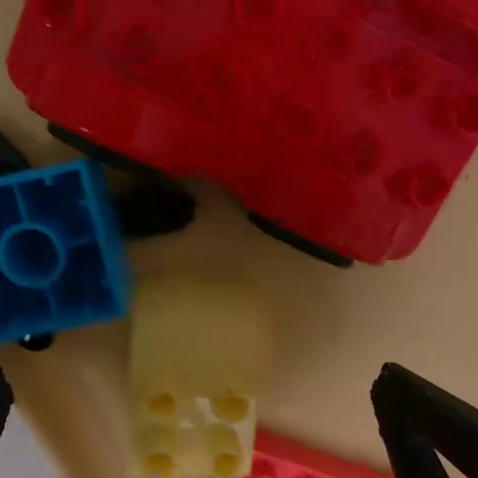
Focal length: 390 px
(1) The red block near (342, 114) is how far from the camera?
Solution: 7.7 cm.
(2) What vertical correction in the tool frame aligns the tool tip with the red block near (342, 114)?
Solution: Up 6.2 cm.
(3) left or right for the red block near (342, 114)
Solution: Right.
